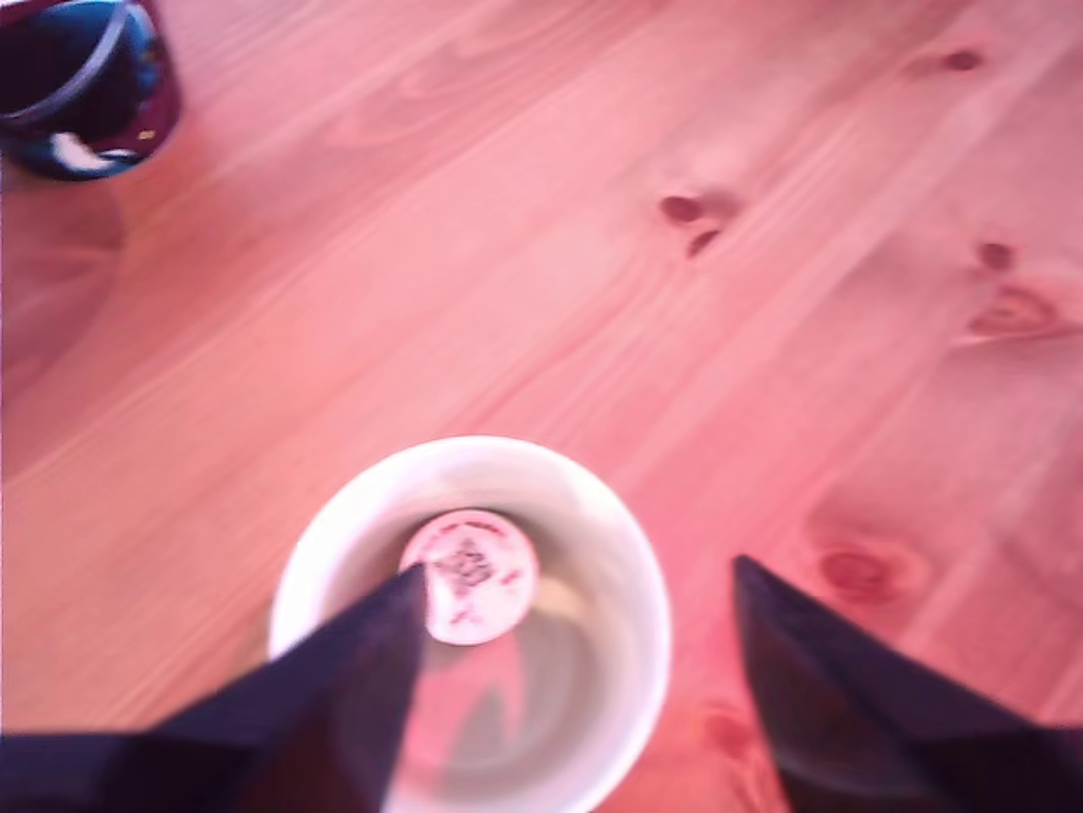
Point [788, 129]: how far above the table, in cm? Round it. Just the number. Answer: 0
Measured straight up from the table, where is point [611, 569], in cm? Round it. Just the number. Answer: 7
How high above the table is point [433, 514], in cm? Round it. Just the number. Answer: 6
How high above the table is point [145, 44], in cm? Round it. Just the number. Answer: 4
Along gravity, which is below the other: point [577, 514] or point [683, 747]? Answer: point [683, 747]
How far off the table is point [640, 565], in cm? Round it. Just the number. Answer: 8
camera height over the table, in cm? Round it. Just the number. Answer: 24
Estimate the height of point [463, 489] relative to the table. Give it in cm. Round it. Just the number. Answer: 6
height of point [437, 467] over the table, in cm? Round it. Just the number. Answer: 8
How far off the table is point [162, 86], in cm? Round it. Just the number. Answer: 2
